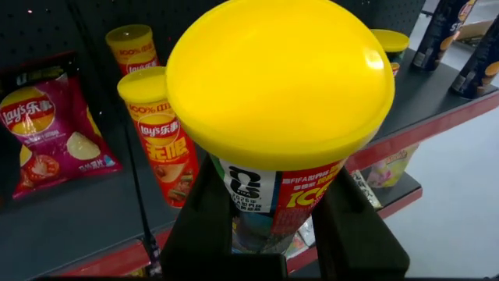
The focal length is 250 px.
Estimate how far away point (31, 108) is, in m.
0.39
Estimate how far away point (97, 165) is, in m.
0.45
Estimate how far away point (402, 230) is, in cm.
130.3
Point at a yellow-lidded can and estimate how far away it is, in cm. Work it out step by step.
Position in the image: (281, 86)
Edge pixels: (204, 148), (389, 68)
Size in the image = √((389 − 204)² + (148 − 68)²) = 202 px
Actual size ≈ 5.0 cm
Depth = focal length × actual size ÷ size in the image = 250 × 5.0 ÷ 202 = 6.2 cm
